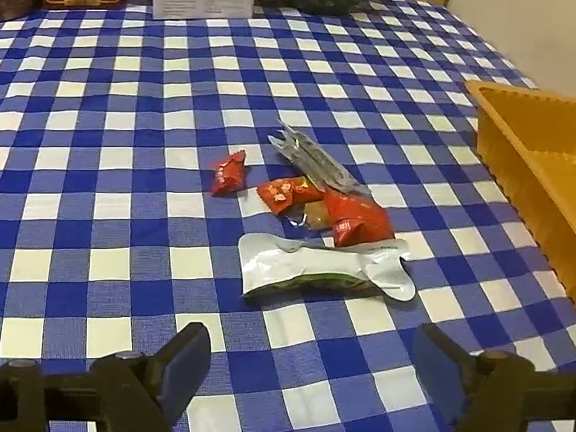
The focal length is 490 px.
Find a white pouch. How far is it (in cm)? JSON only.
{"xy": [320, 267], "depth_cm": 31.2}
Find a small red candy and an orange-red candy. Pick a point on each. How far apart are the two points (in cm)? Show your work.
Small red candy: pixel (228, 172), depth ≈ 37.4 cm
Orange-red candy: pixel (288, 195), depth ≈ 36.4 cm
Gap in the image plane ≈ 5.0 cm
Depth gap = 37.4 - 36.4 = 1.0 cm
Distance = √(gap in the image plane² + depth gap²) = √(5.0² + 1.0²) = 5.1 cm
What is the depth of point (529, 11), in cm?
65.8
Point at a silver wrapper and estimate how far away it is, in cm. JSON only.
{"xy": [317, 159], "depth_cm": 37.6}
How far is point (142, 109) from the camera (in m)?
0.436
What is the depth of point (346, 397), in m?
0.269
